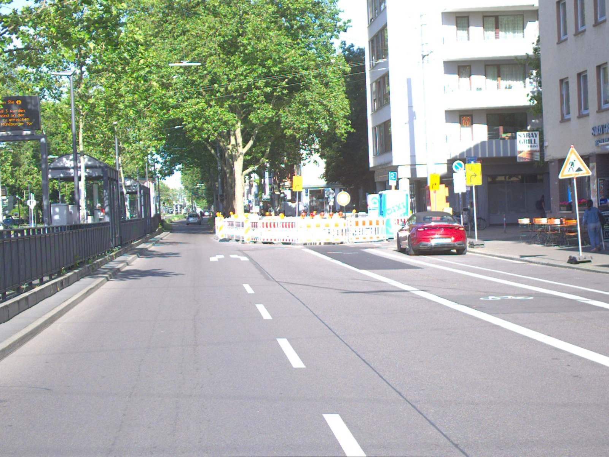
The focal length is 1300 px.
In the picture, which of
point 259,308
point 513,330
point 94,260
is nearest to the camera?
point 513,330

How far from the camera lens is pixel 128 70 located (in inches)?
1355

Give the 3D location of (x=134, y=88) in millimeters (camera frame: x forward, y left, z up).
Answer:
(33704, 4380, 3600)

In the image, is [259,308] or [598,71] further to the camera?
[598,71]

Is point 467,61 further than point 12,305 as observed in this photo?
Yes

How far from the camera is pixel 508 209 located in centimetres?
7610

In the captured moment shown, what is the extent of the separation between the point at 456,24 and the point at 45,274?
5493cm

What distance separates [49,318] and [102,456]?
9843mm

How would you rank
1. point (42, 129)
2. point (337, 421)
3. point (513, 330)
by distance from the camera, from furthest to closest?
point (42, 129), point (513, 330), point (337, 421)

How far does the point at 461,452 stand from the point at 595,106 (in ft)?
118

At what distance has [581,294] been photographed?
23.6 metres

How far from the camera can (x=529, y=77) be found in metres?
74.2

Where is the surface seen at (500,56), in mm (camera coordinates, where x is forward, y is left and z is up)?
(71824, -10826, 9410)

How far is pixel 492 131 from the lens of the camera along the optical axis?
242 ft

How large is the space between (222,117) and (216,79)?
2278 mm

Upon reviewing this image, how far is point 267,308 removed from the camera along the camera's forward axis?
21.0m

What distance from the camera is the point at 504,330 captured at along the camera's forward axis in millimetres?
16991

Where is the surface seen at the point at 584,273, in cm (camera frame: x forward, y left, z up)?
(3054, -656, -105)

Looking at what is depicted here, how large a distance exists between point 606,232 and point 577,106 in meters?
8.54

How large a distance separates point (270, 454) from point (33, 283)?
40.0 ft

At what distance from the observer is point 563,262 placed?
35.6 metres

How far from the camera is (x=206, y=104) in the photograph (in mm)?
79159

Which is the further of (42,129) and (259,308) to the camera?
(42,129)
